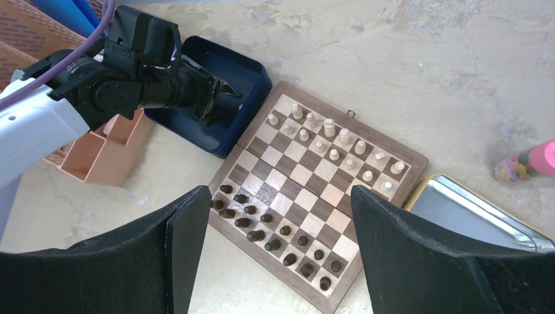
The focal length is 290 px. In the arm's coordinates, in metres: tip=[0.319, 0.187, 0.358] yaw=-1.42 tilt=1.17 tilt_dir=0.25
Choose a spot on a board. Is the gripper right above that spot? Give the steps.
Board: pixel (295, 183)
Going straight down, the gripper lands at: (326, 221)
Offset right in the picture ~ -0.048 m
Offset up in the picture ~ 0.063 m
Picture right, in the arm's axes = (cos(yaw), sin(yaw)) = (cos(-1.42), sin(-1.42)) = (0.150, -0.989)
Picture up, in the arm's axes = (-sin(yaw), cos(yaw)) = (0.989, 0.150)
Move = offset right * picture right + offset up * picture up = -0.048 * (0.150, -0.989) + 0.063 * (0.989, 0.150) = (0.055, 0.057) m
New position = tip + move = (0.319, 0.187) + (0.055, 0.057) = (0.374, 0.244) m
Distance to move = sqrt(0.055**2 + 0.057**2) = 0.079 m
Lined up (within 0.02 m)? 0.079 >= 0.02, so no
